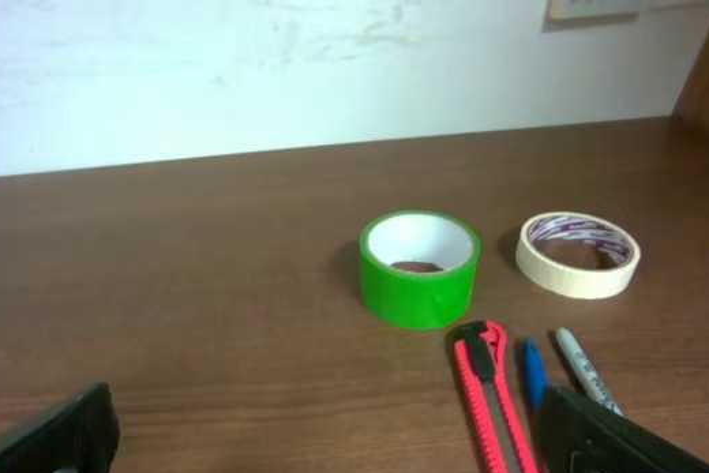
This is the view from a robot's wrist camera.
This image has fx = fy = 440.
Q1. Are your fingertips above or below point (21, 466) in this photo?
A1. above

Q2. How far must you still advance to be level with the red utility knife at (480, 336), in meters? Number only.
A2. 0.182

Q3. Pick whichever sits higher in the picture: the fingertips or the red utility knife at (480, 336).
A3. the red utility knife at (480, 336)

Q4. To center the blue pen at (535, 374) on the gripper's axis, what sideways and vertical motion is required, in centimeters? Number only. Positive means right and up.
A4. 12.9, -12.0

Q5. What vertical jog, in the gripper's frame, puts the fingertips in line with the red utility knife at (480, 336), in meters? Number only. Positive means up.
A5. -0.115

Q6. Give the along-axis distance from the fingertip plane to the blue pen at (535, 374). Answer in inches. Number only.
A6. 5.9

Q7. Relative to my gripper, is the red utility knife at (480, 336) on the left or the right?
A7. right

